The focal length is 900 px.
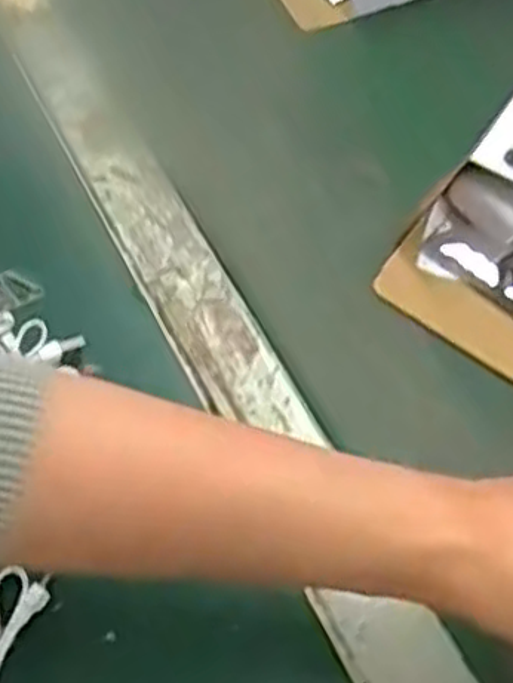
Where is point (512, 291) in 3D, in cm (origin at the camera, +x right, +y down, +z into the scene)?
(12.9, -2.6, 45.9)

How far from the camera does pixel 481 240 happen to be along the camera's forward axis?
46.9 cm

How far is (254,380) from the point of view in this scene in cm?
42.6

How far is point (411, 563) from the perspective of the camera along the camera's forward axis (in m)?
0.278

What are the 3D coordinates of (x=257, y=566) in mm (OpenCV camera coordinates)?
(0, 66, 276)

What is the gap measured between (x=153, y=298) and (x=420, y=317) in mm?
133

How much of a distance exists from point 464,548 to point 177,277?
0.217 m

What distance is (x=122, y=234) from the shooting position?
1.493 feet

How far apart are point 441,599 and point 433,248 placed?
0.229 meters

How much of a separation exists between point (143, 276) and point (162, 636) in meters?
0.167

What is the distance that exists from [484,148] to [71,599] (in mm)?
281

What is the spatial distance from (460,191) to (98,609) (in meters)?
0.267

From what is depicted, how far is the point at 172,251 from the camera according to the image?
0.453 meters

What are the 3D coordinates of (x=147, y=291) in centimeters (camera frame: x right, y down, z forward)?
(-5.4, -2.5, 44.1)

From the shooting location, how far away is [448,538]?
0.916ft

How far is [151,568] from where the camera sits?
280 mm

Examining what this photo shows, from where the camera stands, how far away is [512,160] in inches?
17.33

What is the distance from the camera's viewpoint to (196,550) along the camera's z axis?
27.2 cm
